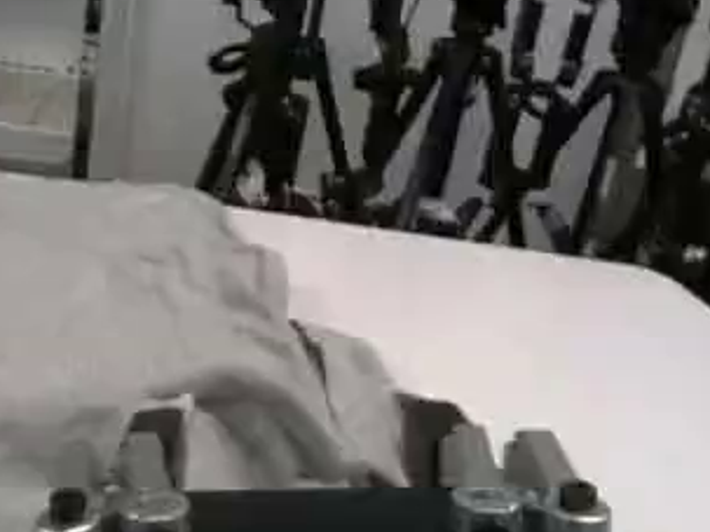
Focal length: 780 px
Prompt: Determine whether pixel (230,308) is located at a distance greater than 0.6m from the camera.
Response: no

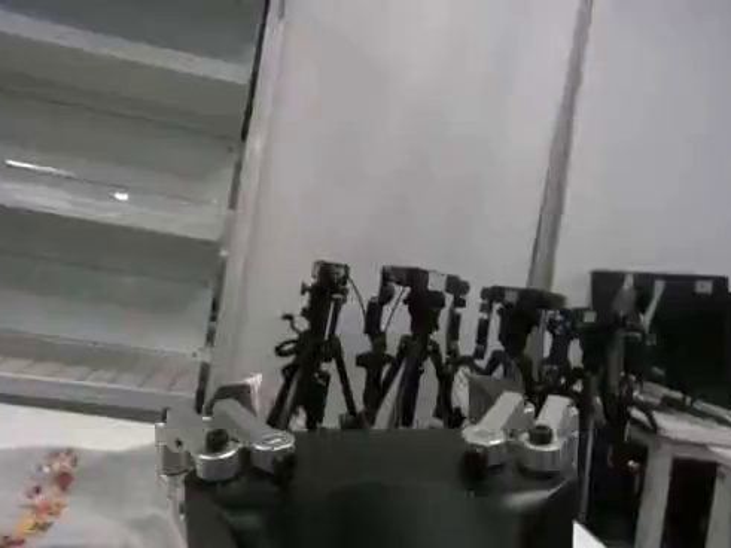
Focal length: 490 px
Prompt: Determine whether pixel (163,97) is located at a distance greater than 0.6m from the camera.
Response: yes

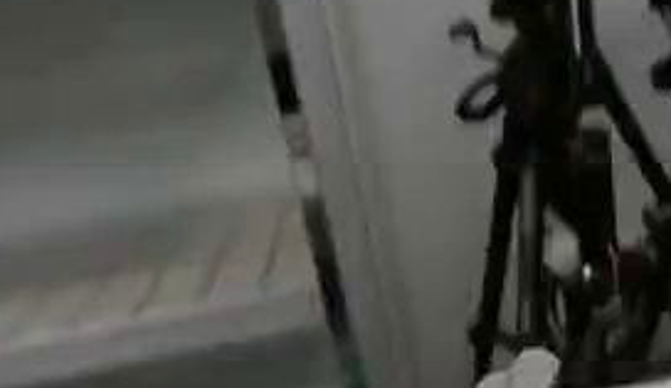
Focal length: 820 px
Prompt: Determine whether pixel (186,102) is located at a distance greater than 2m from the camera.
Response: no

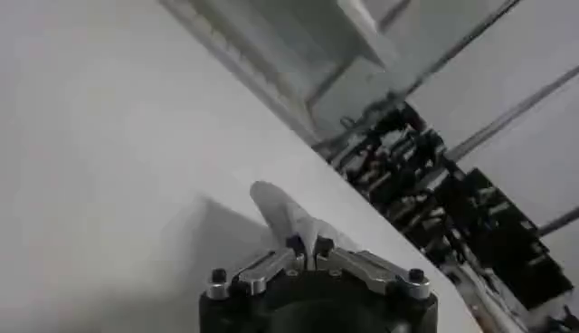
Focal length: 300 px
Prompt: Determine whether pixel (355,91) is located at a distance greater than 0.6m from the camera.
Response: yes

